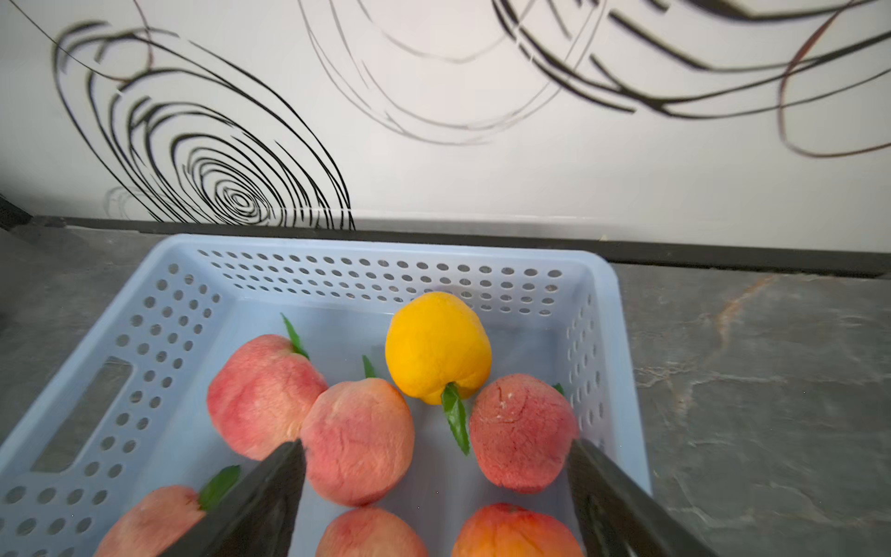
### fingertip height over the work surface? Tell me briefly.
To bring its tips level with the work surface, the hand must descend 139 millimetres.

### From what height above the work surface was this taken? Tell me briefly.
The lens's height over the work surface is 245 millimetres.

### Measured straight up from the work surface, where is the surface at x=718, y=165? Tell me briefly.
Measured up from the work surface, the surface at x=718, y=165 is at 56 millimetres.

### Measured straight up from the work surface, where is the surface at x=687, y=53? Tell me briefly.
Measured up from the work surface, the surface at x=687, y=53 is at 130 millimetres.

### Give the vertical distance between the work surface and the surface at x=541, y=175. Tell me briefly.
Relative to the work surface, the height of the surface at x=541, y=175 is 45 millimetres.

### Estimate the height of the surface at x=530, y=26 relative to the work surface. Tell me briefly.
Relative to the work surface, the height of the surface at x=530, y=26 is 152 millimetres.

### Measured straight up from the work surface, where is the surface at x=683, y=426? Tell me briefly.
Measured up from the work surface, the surface at x=683, y=426 is at 0 millimetres.

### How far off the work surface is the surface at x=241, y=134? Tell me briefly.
Relative to the work surface, the height of the surface at x=241, y=134 is 91 millimetres.

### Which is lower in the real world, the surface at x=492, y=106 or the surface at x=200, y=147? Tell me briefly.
The one that's lower is the surface at x=200, y=147.

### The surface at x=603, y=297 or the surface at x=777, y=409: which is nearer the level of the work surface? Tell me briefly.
Of the surface at x=603, y=297 and the surface at x=777, y=409, the surface at x=777, y=409 is lower.

